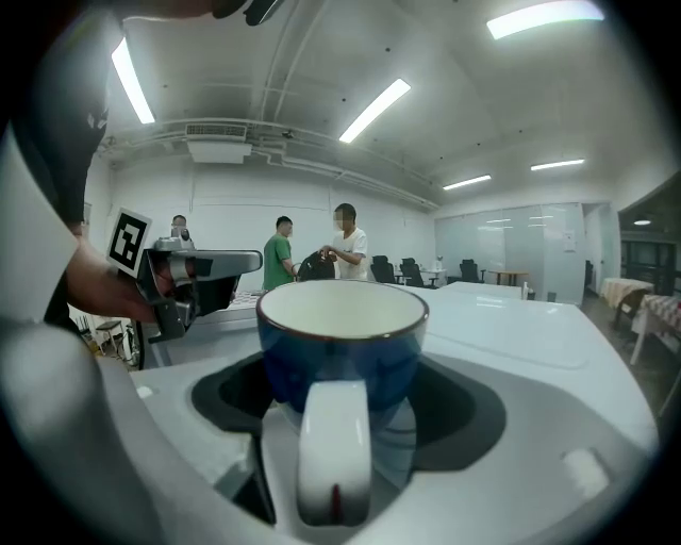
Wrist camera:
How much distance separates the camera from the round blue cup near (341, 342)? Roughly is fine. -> Around 5 cm
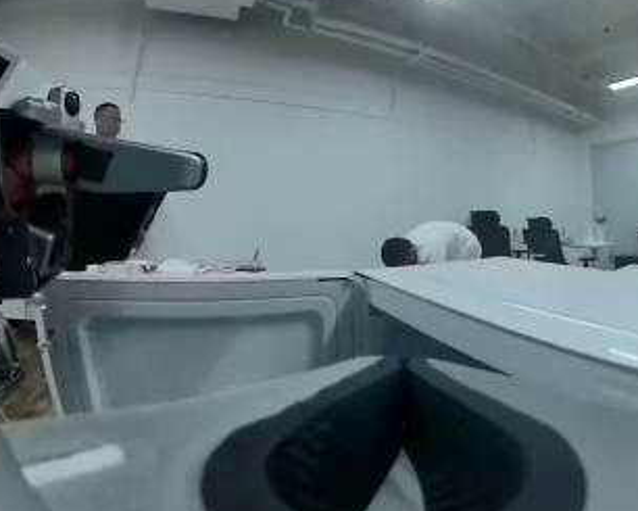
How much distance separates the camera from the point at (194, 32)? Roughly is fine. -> Around 270 cm
